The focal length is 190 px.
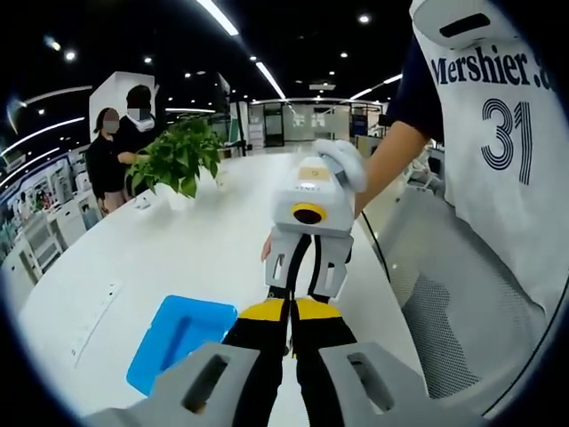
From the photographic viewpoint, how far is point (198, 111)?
436.7 cm

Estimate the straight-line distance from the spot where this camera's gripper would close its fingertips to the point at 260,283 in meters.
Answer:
0.232

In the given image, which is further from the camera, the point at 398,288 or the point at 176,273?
the point at 176,273

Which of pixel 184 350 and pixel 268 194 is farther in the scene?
pixel 268 194

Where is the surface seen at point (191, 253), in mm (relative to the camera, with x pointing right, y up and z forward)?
(-236, -96, 415)

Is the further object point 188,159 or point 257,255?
point 188,159

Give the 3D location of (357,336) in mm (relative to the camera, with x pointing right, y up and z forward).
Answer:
(103, -177, 215)

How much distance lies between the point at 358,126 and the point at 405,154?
6.132 meters

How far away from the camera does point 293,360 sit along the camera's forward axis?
19.2 cm

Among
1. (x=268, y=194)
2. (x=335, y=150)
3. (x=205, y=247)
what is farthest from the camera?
(x=268, y=194)

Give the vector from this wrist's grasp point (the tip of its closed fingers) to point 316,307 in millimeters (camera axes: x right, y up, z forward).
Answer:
(13, 7, -21)

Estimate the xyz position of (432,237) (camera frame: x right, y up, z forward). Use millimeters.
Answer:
(268, -43, 267)

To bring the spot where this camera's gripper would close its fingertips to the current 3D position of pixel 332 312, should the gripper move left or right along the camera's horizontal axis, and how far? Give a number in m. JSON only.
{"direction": "right", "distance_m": 0.020}

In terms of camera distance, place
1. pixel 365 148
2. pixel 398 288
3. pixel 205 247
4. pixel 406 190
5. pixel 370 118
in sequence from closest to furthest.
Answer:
1. pixel 398 288
2. pixel 406 190
3. pixel 205 247
4. pixel 365 148
5. pixel 370 118

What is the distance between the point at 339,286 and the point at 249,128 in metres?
6.150

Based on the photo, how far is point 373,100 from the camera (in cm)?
497.8

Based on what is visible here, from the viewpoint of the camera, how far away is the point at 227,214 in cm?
60.0

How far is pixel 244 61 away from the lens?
2.963 m

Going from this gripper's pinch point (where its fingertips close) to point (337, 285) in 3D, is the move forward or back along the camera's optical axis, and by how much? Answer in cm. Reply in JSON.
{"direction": "forward", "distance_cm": 5.0}

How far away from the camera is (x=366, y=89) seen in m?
4.351

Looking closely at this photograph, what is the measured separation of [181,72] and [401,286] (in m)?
4.551

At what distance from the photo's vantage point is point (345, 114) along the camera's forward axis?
520.9 cm

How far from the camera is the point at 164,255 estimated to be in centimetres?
40.2

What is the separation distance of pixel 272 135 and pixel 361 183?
602.0 cm

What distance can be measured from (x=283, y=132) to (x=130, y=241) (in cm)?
579.3

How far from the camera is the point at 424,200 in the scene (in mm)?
295

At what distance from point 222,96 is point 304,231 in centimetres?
185.4
